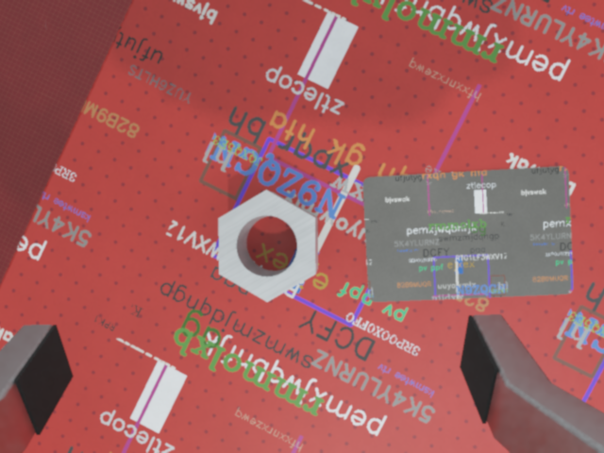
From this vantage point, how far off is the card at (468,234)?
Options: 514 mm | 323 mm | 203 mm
203 mm

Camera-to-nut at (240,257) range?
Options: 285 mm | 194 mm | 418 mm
194 mm

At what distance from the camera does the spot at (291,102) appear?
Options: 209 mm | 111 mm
209 mm

